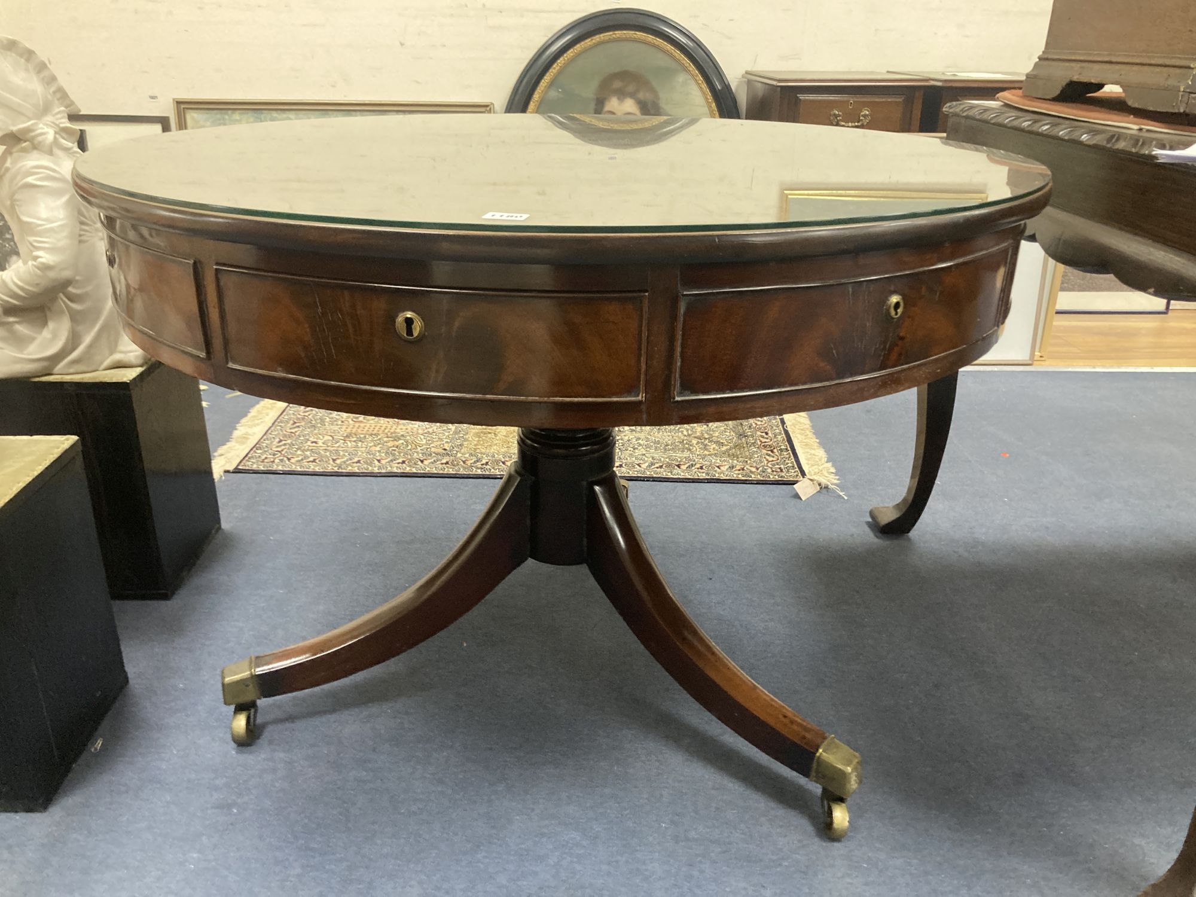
Which one is physically bigger: the circular glass top located at (556, 172), or the framed print leaning on wall located at (301, 109)? Tell me briefly.
That's the circular glass top.
What would a ruler say the mahogany drawer front located at (442, 345) is, lengthwise? No need to be exact. Tell me briefly.
0.4 m.
What is the distance between the camera and the mahogany drawer front located at (442, 345)? No need to be exact. Tell me briefly.
The camera is 1.2 m from the mahogany drawer front located at (442, 345).
Which is closer to the camera if you compare the curved wooden leg located at (701, 653) and the circular glass top located at (556, 172)? Tell me briefly.
The circular glass top, I think.
